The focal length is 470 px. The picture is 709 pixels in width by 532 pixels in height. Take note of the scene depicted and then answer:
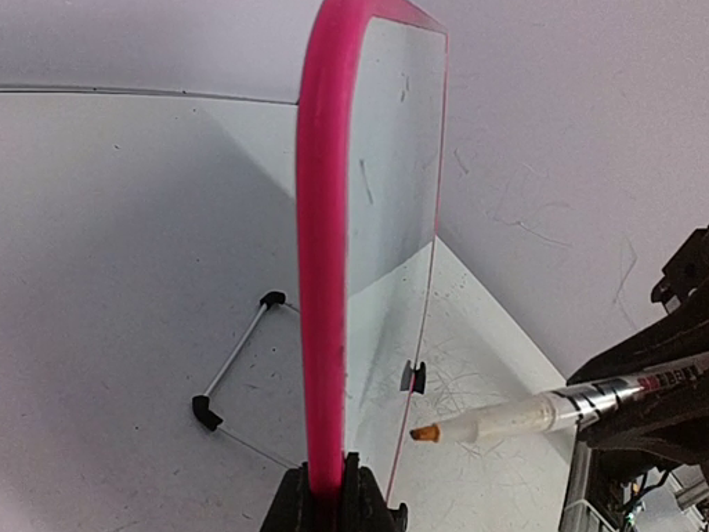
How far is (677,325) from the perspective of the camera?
4.56 inches

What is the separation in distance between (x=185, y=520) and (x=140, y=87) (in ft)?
1.71

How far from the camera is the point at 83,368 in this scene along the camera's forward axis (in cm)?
25.9

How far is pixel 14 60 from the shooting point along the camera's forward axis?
1.221 feet

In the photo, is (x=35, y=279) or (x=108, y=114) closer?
(x=35, y=279)

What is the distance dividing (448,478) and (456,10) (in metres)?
0.71

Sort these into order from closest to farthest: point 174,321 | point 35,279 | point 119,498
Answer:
1. point 119,498
2. point 35,279
3. point 174,321

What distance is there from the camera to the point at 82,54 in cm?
43.9

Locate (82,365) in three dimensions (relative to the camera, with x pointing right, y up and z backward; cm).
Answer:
(-17.1, -6.5, -25.9)

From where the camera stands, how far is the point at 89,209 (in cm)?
34.7

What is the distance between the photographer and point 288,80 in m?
0.77

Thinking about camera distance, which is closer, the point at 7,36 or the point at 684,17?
the point at 7,36

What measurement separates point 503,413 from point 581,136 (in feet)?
2.27

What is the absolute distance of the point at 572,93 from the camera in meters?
0.66

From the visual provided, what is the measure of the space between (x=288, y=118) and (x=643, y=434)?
27.99 inches

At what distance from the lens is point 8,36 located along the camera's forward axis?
0.35 meters

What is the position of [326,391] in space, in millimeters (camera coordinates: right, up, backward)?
(-4, -18, -66)
